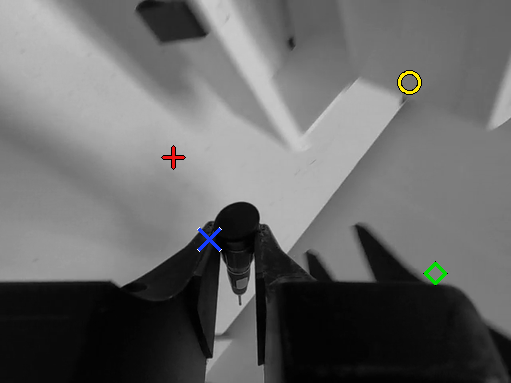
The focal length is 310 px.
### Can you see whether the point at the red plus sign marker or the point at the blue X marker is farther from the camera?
The point at the red plus sign marker.

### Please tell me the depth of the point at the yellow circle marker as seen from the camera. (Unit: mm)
198 mm.

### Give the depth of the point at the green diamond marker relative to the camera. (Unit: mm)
615 mm.

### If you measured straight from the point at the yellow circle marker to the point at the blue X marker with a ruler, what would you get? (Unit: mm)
167 mm.

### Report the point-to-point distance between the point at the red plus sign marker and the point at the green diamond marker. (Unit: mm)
558 mm.

